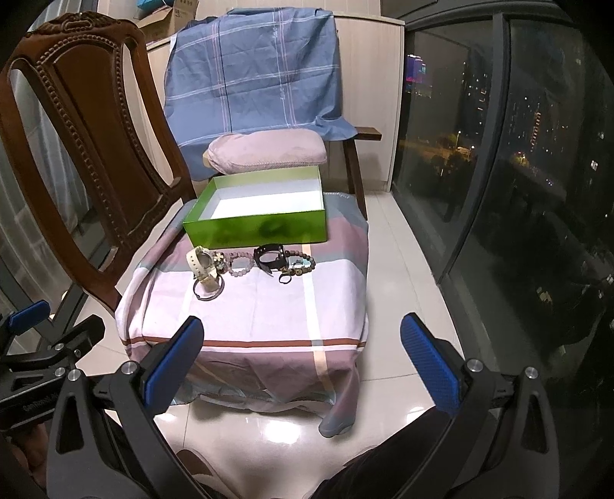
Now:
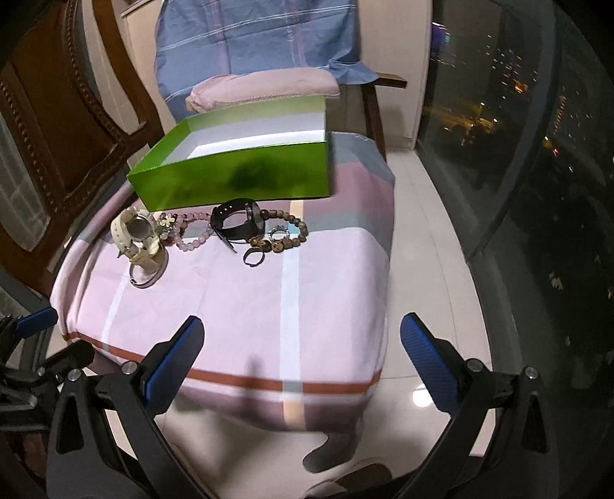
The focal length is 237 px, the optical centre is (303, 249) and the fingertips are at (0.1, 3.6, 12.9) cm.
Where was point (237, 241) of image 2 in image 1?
[273, 270]
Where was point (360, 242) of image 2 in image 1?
[346, 267]
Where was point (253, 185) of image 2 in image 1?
[275, 234]
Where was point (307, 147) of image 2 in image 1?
[313, 212]
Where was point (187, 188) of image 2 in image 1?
[226, 235]
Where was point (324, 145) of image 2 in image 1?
[323, 211]
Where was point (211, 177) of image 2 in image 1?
[243, 228]
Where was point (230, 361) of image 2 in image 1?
[280, 334]
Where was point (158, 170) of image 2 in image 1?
[204, 221]
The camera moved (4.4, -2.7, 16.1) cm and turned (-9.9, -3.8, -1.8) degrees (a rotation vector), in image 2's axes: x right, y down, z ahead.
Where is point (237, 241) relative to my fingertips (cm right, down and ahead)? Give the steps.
In image 1: (273, 270)
Lens distortion: small
Corrected for the turn = (273, 270) rotated by (9.9, 3.8, 1.8) degrees = (289, 228)
Shift in x = 289 - 237 = 52 px
Pixels from centre = 289 - 303 = -14 px
Depth = (focal length * move right - pixels from centre * move ahead) / shift = (237 * 4.4 - (-14) * 16.1) / 52 = (1042.8 - (-225.4)) / 52 = 1268.2 / 52 = 24.4 cm
Right of the camera: about -7.1 cm
Down from the camera: about -0.8 cm
Offset = (right, down, depth) - fingertips = (-7.1, -0.8, 24.4) - (0.1, 3.6, 12.9) = (-7.2, -4.4, 11.5) cm
Is that point where the fingertips would close? no
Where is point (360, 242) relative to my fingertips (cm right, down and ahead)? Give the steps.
In image 1: (346, 267)
Lens distortion: too large to triangulate
Estimated depth: about 22.6 cm
Right of the camera: about 5.6 cm
Down from the camera: about -0.7 cm
Offset = (right, down, depth) - fingertips = (5.6, -0.7, 22.6) - (0.1, 3.6, 12.9) = (5.5, -4.3, 9.7) cm
Is that point where the fingertips would close? no
